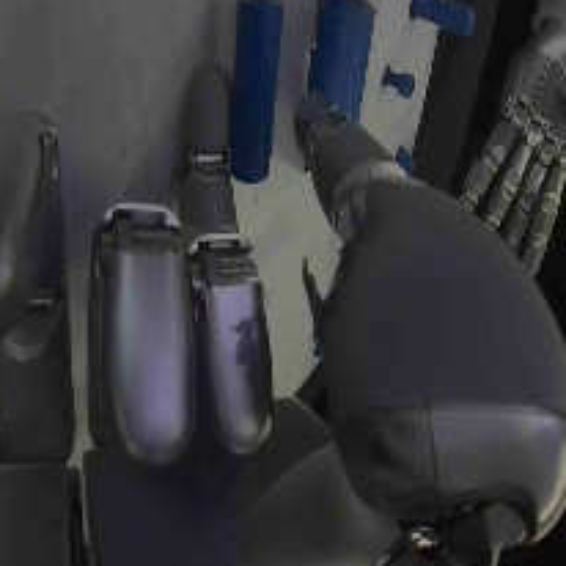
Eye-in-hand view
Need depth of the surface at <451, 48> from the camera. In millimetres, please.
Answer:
Looks like 374 millimetres.
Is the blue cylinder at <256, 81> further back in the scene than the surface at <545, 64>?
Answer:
No.
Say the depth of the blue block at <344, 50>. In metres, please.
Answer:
I'd say 0.145 metres.
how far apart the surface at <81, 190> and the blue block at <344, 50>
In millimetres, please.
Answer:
Roughly 116 millimetres in a straight line.
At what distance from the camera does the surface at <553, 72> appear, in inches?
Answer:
Roughly 10.6 inches.
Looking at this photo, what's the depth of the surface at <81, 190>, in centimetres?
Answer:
Depth: 11.0 centimetres.
